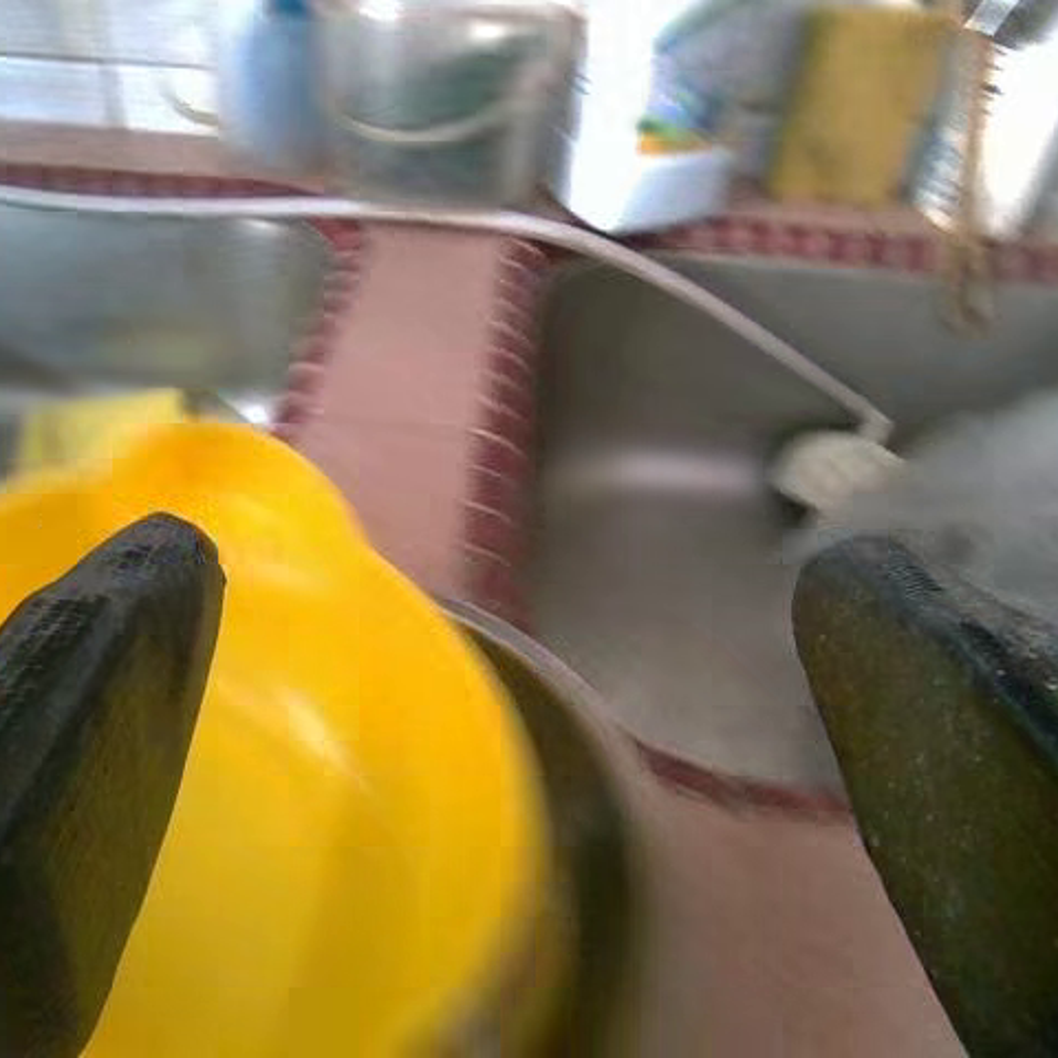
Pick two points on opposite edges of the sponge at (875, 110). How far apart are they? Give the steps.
Actual span ~ 6.7 cm
Opposite edges: (795, 90), (919, 121)
Span in pixels = sqrt((919 - 795)**2 + (121 - 90)**2) = 128 px
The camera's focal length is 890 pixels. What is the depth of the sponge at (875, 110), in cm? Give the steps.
Distance = focal length * actual span / span in pixels = 890 * 6.7 / 128 = 46.6 cm
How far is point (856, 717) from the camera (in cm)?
9.0
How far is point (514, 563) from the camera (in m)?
0.277
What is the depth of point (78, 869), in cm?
6.5
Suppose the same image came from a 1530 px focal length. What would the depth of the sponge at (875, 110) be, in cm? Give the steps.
Distance = focal length * actual span / span in pixels = 1530 * 6.7 / 128 = 80.1 cm
